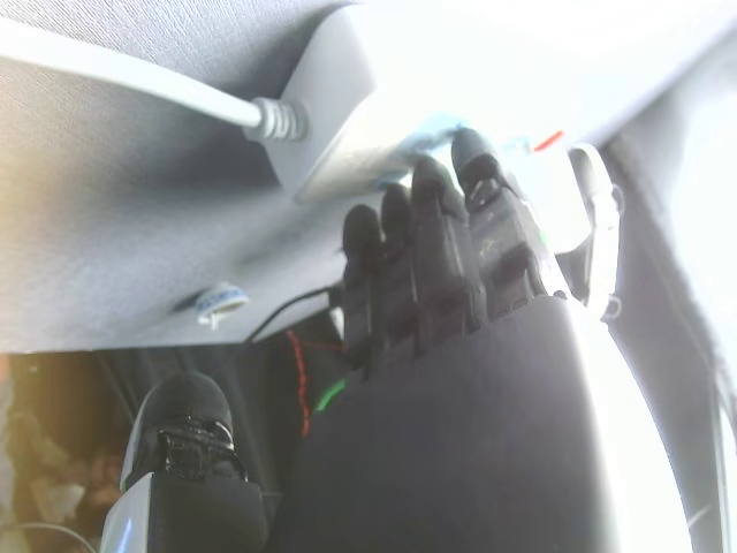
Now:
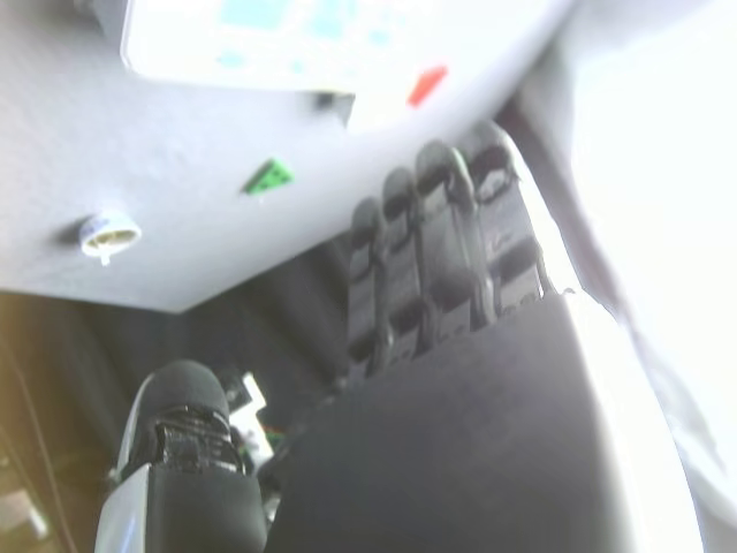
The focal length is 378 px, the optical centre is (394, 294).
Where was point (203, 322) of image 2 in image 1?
[275, 349]
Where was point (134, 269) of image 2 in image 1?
[228, 317]
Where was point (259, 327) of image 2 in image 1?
[326, 356]
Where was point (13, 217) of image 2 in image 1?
[141, 298]
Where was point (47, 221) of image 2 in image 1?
[169, 297]
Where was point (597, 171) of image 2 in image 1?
[702, 222]
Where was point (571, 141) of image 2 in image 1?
[674, 189]
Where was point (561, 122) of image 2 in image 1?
[663, 169]
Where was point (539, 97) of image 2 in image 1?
[640, 142]
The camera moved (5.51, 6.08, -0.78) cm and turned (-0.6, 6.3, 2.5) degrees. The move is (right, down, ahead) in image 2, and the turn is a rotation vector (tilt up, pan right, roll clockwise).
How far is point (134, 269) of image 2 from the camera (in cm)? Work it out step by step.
Match in image 1: (228, 317)
Lens distortion: small
Corrected for the turn = (228, 317) rotated by (0.6, -6.3, -2.5) degrees = (177, 323)
Parallax in y = 323 - 269 = 54 px
Pixels from centre = 323 - 294 = 29 px
Depth = (focal length · move down - pixels from centre · move ahead) / parallax = (378 · 6.08 - 29 · (-0.78)) / 54 = (2298.24 - (-22.62)) / 54 = 2320.86 / 54 = 43.0 cm
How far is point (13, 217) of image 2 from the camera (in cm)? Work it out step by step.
Match in image 1: (141, 298)
Lens distortion: too large to triangulate
Depth ≈ 24.8 cm
